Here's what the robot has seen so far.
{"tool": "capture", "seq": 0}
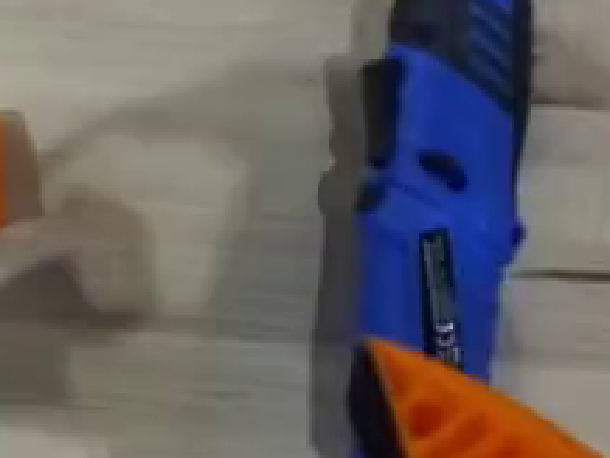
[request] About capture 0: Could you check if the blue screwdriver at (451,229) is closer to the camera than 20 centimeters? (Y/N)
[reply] N
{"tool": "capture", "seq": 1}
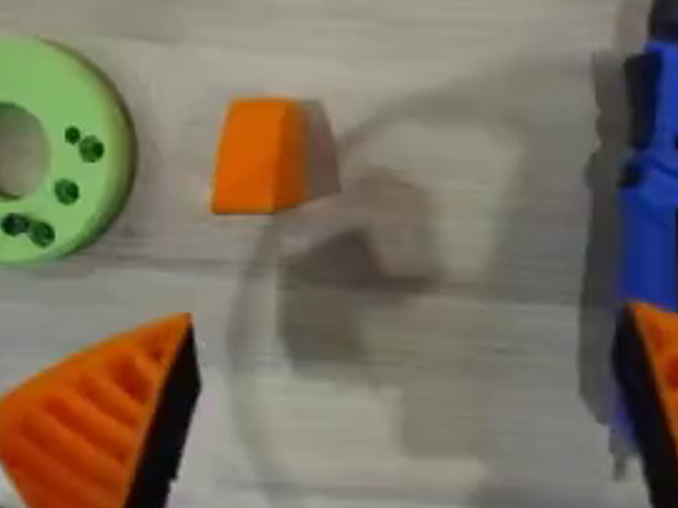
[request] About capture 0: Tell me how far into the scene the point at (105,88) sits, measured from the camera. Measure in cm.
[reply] 36.1
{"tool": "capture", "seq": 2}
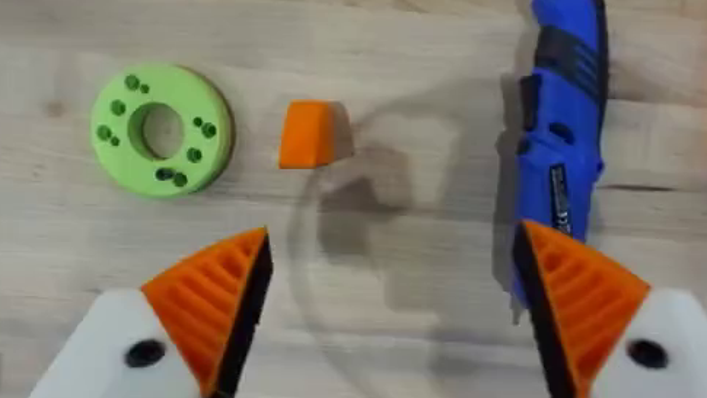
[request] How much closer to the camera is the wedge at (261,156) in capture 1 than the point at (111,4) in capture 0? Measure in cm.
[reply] 6.5
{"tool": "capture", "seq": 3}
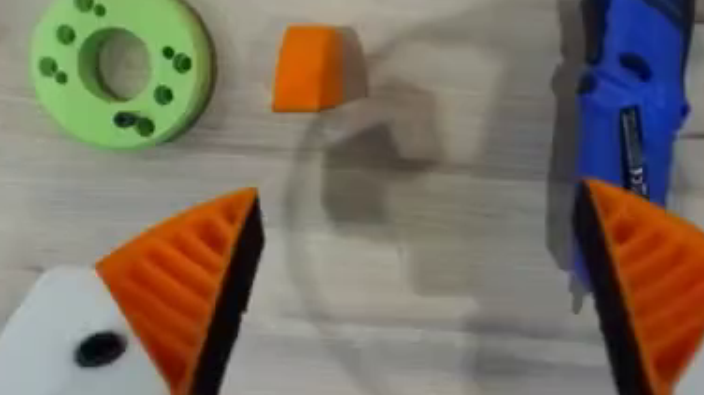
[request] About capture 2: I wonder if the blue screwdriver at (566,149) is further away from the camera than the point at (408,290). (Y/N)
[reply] N
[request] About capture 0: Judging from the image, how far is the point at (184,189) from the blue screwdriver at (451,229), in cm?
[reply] 9.2
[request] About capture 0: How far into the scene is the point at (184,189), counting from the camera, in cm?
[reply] 36.7
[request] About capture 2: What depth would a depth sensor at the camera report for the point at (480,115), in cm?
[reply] 36.0
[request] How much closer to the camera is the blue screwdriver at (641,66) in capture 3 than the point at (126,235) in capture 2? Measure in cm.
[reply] 7.1
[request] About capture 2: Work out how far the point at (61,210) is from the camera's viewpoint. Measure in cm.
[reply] 38.7
